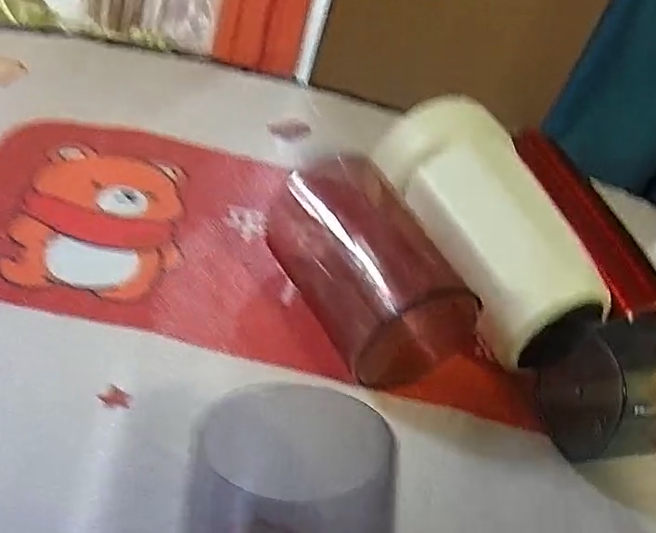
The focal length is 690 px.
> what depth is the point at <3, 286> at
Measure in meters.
0.288
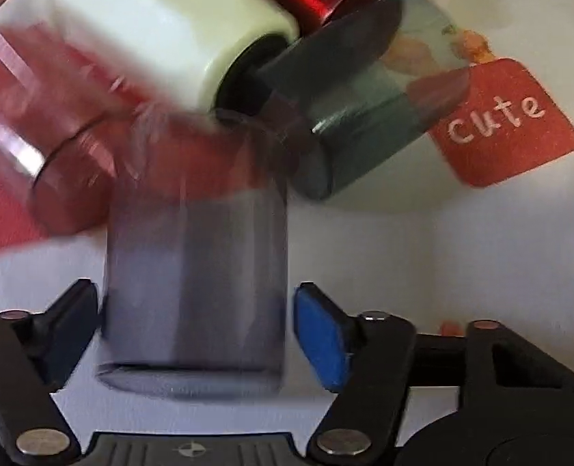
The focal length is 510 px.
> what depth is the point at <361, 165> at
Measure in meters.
0.214
